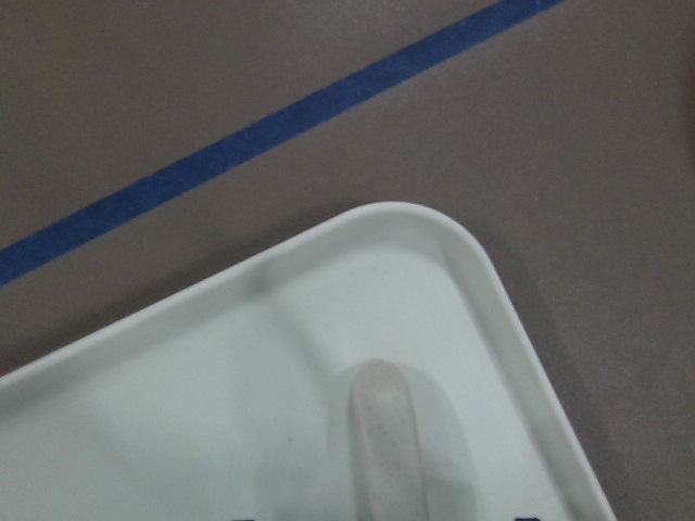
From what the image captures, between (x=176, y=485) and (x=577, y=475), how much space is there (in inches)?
4.95

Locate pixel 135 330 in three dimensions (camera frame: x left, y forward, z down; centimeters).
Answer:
(6.2, 14.8, 2.0)

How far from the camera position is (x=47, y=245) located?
0.156 meters

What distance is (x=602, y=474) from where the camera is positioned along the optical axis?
168mm

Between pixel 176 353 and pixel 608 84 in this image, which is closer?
pixel 176 353

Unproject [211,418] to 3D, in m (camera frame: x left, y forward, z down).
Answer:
(0.042, 0.156, 0.048)

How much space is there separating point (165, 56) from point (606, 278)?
0.164 m

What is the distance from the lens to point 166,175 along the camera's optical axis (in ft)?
0.525

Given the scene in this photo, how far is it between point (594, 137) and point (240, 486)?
0.540 feet

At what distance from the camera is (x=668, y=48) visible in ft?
0.588

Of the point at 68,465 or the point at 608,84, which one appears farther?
the point at 608,84

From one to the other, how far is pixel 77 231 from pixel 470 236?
0.124m

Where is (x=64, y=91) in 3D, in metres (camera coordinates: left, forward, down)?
(0.089, 0.159, -0.054)

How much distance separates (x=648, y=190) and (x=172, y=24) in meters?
0.170

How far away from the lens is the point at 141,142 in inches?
6.31

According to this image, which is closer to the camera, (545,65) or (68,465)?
(68,465)

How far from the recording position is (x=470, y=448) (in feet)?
0.536

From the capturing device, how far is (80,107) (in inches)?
6.26

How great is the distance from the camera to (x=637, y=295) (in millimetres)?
173

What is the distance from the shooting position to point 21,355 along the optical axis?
15.3cm

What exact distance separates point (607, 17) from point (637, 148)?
4.7 cm
